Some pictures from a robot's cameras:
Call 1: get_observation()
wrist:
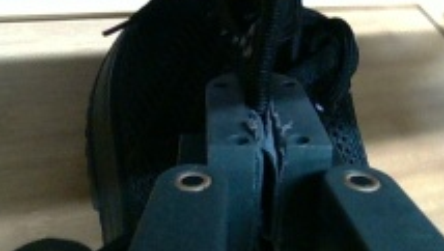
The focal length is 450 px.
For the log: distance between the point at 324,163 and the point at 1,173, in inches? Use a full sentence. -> Taking depth into account, the point at 324,163 and the point at 1,173 are 6.5 in apart.
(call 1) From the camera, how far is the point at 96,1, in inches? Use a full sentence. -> Seen from the camera, the point at 96,1 lies at a depth of 11.1 in.
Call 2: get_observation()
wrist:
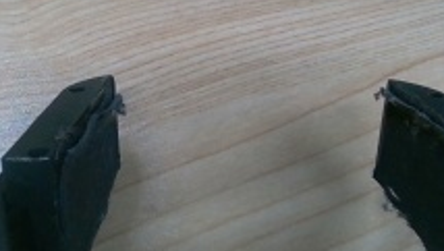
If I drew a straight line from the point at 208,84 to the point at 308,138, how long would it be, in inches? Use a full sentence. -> Measured point to point, the point at 208,84 and the point at 308,138 are 1.2 in apart.
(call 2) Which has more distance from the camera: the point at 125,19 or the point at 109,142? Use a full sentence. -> Ranking the point at 109,142 and the point at 125,19 by depth, the farther comes out as the point at 125,19.
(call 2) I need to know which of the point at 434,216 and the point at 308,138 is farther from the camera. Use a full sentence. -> Seen from the camera, of the point at 434,216 and the point at 308,138 the further one is the point at 308,138.
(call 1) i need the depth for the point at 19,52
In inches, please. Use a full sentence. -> The camera is separated from the point at 19,52 by 9.6 in.
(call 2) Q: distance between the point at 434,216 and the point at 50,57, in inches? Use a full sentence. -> The distance separating the point at 434,216 and the point at 50,57 is roughly 3.8 in.
